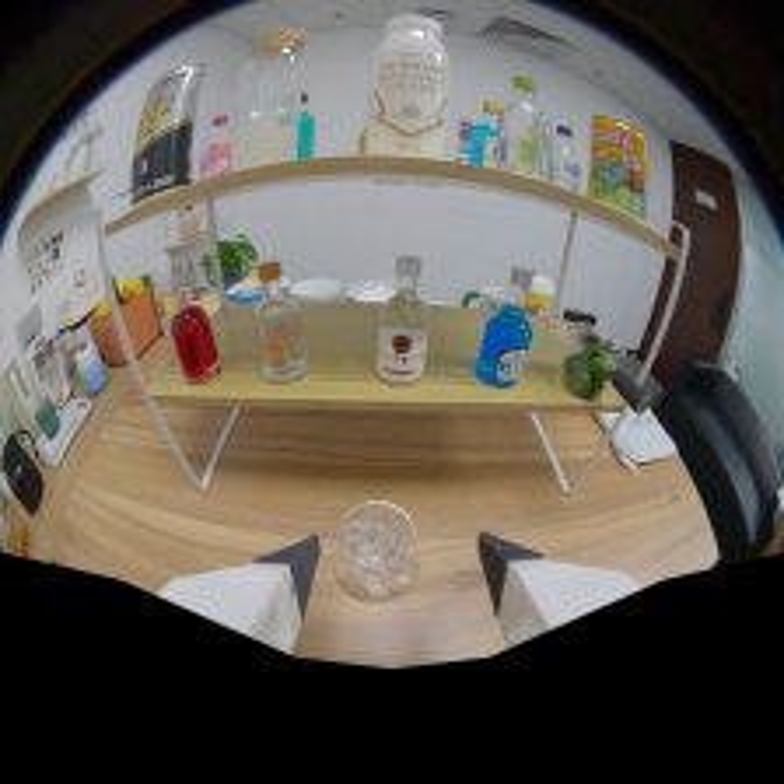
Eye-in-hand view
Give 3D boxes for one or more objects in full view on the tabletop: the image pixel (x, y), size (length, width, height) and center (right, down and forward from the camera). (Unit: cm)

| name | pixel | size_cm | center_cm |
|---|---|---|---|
| clear glass cup | [376, 561] | [7.5, 7.3, 7.5] | [-1.2, 15.1, 24.8] |

